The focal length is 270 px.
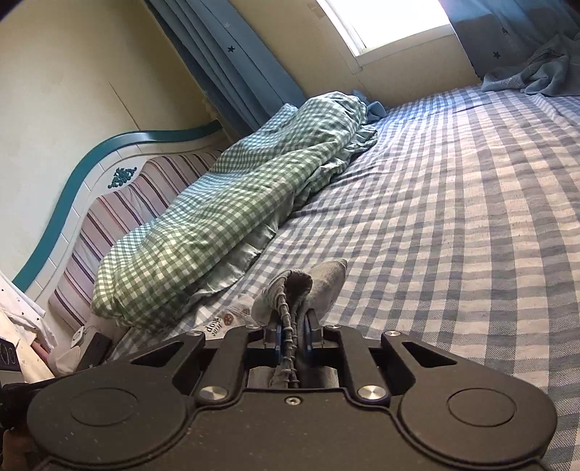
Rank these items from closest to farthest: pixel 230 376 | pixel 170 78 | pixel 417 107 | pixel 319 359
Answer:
pixel 230 376, pixel 319 359, pixel 417 107, pixel 170 78

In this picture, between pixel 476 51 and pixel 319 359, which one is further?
pixel 476 51

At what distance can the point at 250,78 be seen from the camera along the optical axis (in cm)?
113.3

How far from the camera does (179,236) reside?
0.56 m

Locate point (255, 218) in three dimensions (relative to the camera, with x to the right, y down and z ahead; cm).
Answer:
(-7.9, -6.5, 55.9)

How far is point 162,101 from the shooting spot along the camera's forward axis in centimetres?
122.9

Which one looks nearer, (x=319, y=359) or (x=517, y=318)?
(x=319, y=359)

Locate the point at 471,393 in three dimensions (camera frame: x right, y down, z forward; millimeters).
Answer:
(43, 35, 48)

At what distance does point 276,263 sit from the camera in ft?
1.63

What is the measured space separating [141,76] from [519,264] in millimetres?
1749

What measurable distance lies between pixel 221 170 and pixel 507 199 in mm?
942

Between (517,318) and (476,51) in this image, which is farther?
(476,51)

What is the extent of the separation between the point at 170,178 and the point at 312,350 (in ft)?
4.25

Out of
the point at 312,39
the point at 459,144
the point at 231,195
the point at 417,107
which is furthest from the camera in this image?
the point at 312,39

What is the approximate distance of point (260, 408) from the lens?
0.05m

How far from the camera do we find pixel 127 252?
63.4 centimetres

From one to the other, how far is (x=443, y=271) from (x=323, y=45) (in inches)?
48.09

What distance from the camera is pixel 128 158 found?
1.06m

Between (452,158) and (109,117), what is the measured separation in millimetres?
1439

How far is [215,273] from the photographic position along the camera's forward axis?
0.53 m

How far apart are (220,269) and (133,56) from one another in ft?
4.96

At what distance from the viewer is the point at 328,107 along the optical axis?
2.370 feet

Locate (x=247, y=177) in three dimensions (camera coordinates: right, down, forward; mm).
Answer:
(-116, -182, 665)
